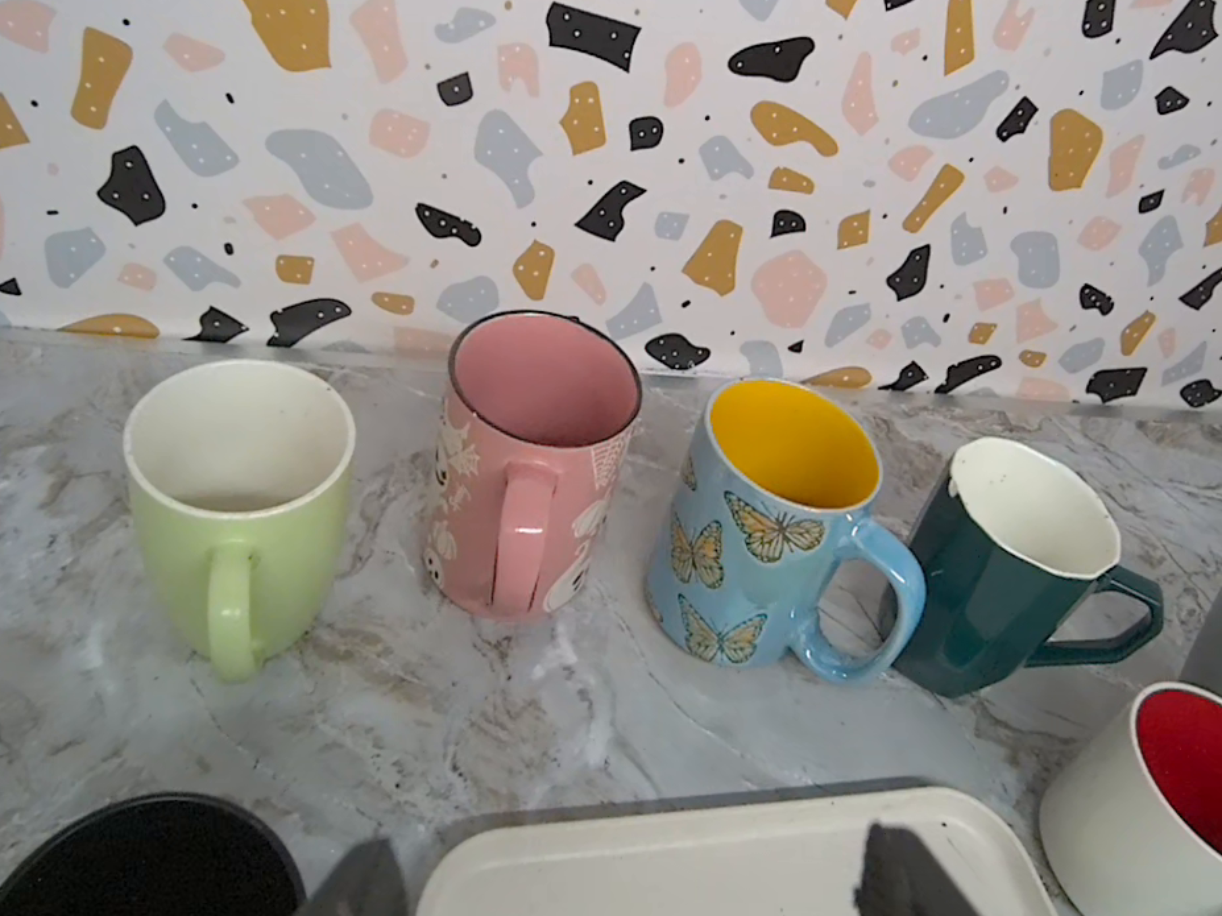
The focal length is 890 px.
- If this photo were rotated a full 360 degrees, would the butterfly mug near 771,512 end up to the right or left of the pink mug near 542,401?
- right
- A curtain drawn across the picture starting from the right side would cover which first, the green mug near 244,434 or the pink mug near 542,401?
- the pink mug
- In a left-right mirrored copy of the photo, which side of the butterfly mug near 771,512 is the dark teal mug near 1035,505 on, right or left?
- left
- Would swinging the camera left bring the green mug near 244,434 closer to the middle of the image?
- yes
